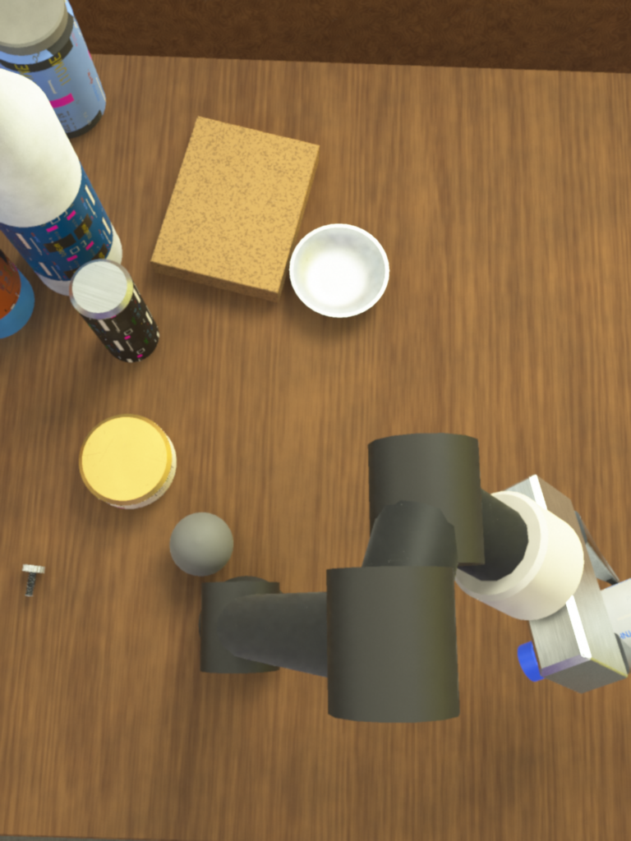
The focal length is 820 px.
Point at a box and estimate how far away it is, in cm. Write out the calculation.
Position in the image: (236, 209)
Edge pixels: (213, 286), (257, 131)
Size in the image = √((257 − 213)² + (286 − 131)²) = 161 px
Real size ≈ 16.6 cm
Depth = focal length × real size / size in the image = 820 × 16.6 / 161 = 84.5 cm
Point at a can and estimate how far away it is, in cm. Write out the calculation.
Position in the image: (127, 461)
Edge pixels: (93, 427), (161, 495)
Size in the image = √((161 − 93)² + (495 − 427)²) = 96 px
Real size ≈ 8.8 cm
Depth = focal length × real size / size in the image = 820 × 8.8 / 96 = 75.2 cm
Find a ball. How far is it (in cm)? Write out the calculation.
Position in the image: (201, 544)
Edge pixels: (179, 566), (223, 521)
Size in the image = √((223 − 179)² + (566 − 521)²) = 63 px
Real size ≈ 5.5 cm
Depth = focal length × real size / size in the image = 820 × 5.5 / 63 = 71.6 cm
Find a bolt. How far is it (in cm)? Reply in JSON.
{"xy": [32, 576], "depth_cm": 74.5}
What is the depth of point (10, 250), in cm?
82.7
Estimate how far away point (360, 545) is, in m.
0.768
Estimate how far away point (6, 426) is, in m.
0.788
